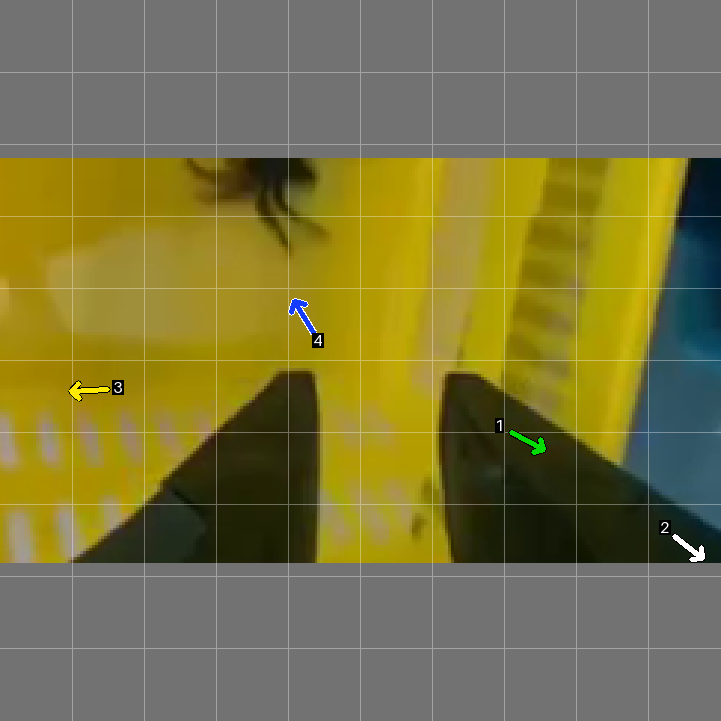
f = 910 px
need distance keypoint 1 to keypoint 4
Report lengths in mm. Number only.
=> 100
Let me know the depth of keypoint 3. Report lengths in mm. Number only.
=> 165
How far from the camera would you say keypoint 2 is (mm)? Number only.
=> 66
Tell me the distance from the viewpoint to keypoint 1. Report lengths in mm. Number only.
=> 85
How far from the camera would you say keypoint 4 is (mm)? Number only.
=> 178
